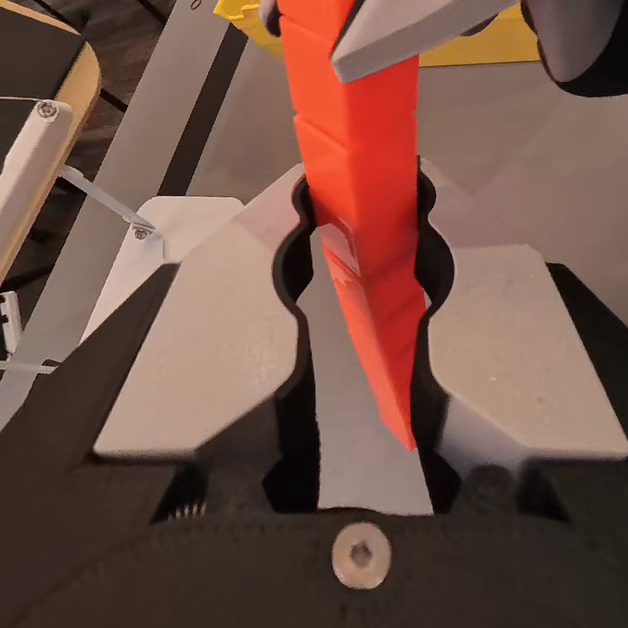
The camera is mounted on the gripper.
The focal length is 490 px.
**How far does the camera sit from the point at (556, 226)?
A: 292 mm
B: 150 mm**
A

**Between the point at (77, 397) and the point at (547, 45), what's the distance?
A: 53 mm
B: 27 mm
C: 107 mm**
C

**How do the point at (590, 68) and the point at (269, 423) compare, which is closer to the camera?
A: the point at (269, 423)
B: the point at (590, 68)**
A

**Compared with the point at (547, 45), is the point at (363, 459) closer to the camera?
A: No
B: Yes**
A

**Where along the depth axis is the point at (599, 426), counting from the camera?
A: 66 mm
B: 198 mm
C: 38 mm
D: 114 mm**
A

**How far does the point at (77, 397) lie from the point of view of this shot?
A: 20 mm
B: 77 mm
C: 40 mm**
B

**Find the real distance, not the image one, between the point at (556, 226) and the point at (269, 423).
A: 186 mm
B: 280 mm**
B

